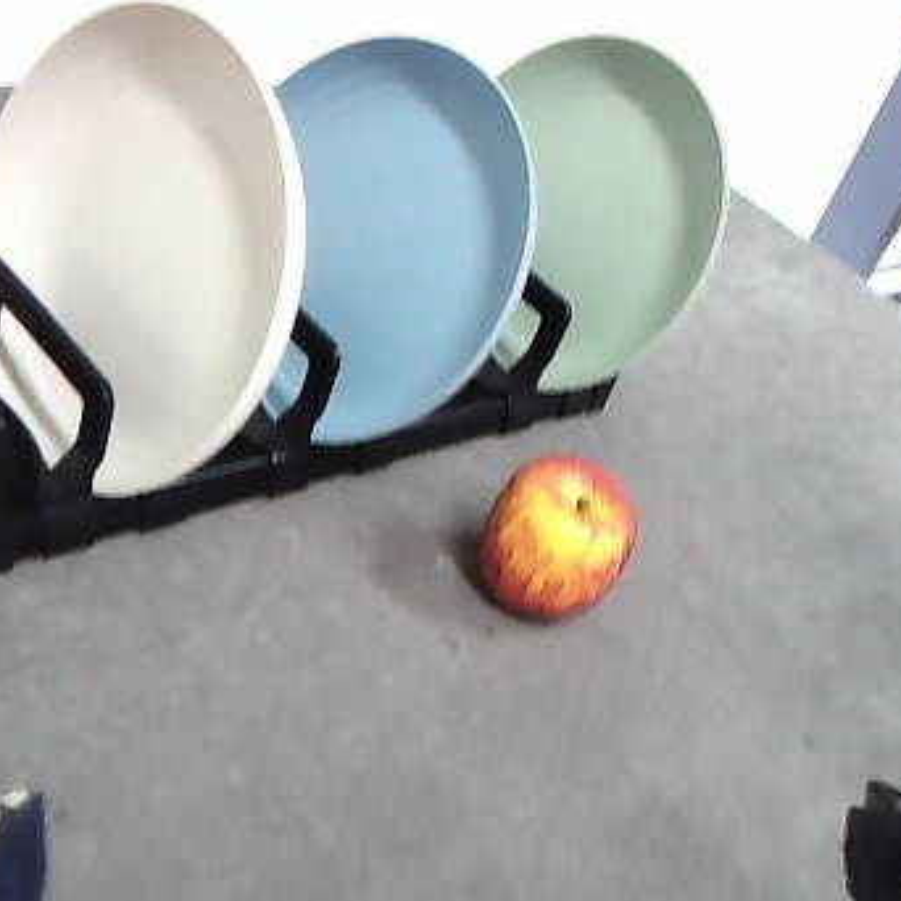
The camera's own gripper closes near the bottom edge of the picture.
Would the gripper still be short of the apple after advancing 100 centimeters in the direction it points? Yes or no? -> no
Would moving the gripper 90 centimeters in its pointing direction leave it still before the black rack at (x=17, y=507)? Yes or no? -> no
How far does the black rack sit to either side of the jaws, in cm? -> 18.0 centimeters to the left
Looking at the gripper, is the apple off to its left or its right? -> right
